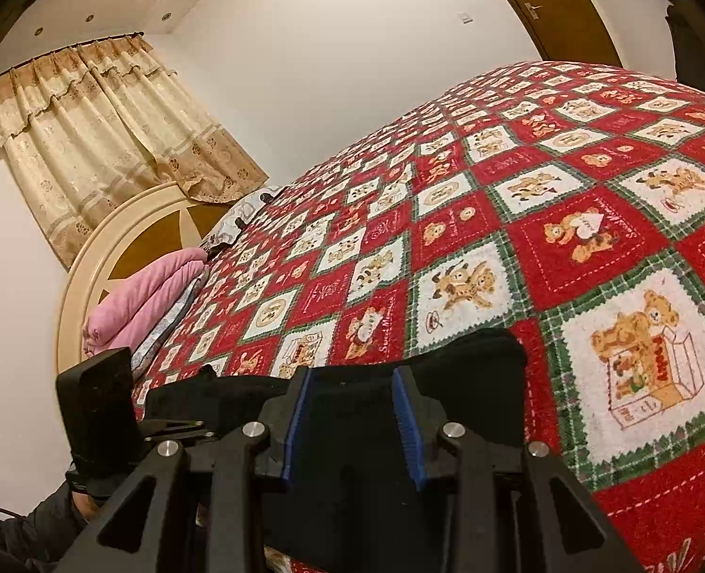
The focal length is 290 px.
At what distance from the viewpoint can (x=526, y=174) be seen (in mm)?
246

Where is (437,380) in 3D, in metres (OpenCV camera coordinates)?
(0.046, 0.050, 0.145)

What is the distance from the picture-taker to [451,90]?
117.0cm

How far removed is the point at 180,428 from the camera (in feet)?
0.65

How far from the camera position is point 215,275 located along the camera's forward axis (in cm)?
90.6

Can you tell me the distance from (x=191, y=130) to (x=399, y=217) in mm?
1841

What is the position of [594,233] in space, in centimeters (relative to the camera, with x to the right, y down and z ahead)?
(15.1, -3.5, 13.3)

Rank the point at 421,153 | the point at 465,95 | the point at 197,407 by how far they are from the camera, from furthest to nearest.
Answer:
the point at 465,95, the point at 421,153, the point at 197,407

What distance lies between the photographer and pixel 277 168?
2.37 metres

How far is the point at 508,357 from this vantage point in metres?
0.13

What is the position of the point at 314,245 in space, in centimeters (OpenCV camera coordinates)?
(-6.7, -7.2, 51.1)

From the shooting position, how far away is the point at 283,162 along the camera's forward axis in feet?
7.87

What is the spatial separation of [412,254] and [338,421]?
17.8cm

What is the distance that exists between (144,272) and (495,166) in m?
1.01

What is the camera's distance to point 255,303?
18.14 inches

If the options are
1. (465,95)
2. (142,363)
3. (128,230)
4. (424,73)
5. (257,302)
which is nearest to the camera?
(257,302)

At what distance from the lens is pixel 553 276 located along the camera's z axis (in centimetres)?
14.1

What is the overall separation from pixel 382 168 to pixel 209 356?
0.56 metres

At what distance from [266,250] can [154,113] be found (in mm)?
1632

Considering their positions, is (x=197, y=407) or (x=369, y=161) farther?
(x=369, y=161)

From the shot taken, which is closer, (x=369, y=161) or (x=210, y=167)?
(x=369, y=161)

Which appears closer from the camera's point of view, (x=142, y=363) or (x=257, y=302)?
(x=257, y=302)

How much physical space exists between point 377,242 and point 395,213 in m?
0.06
